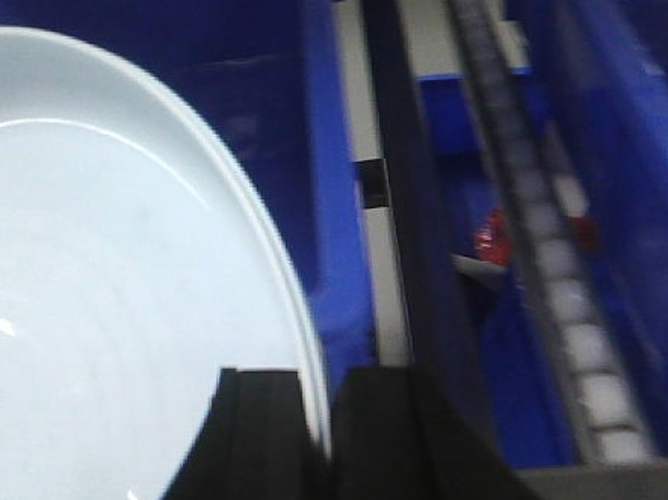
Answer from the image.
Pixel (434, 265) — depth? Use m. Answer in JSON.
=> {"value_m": 0.498}
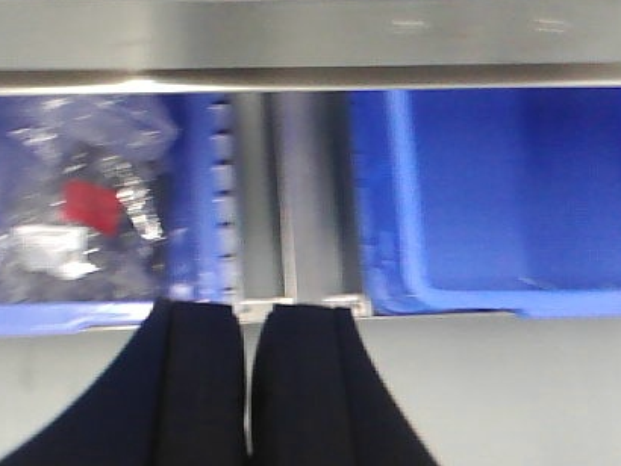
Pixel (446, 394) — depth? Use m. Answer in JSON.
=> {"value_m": 0.981}
